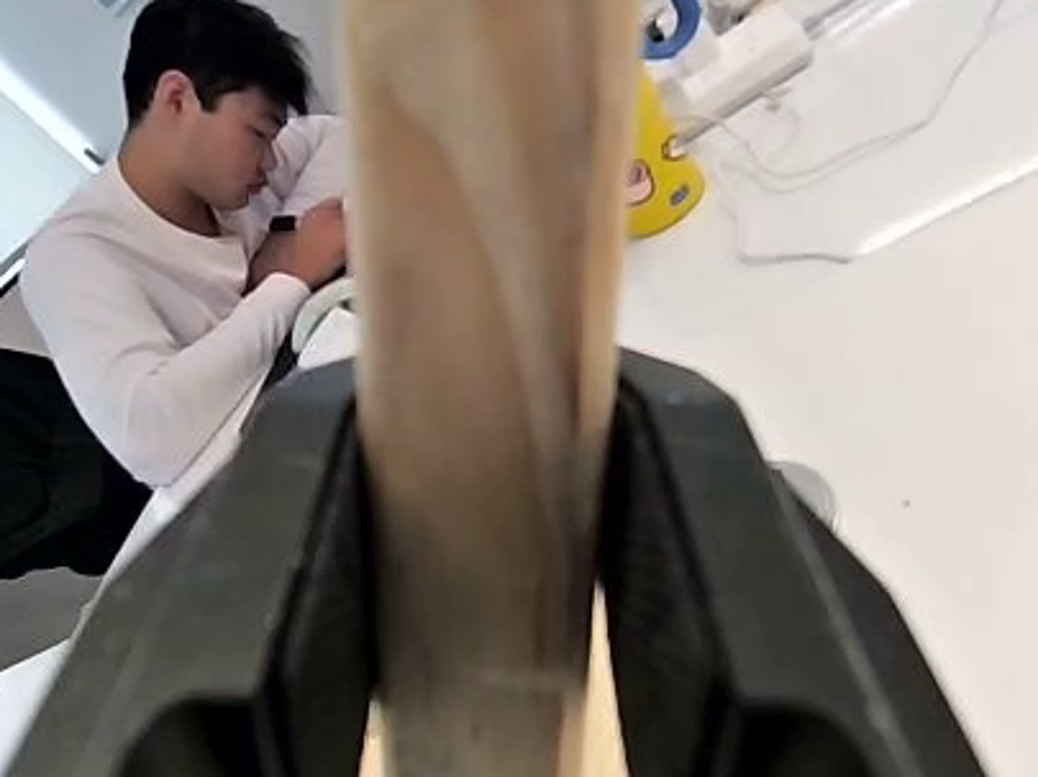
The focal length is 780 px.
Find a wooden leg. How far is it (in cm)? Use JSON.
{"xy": [490, 67], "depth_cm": 6.4}
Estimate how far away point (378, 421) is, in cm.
7.2
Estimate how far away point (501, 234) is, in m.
0.066
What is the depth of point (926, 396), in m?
0.334
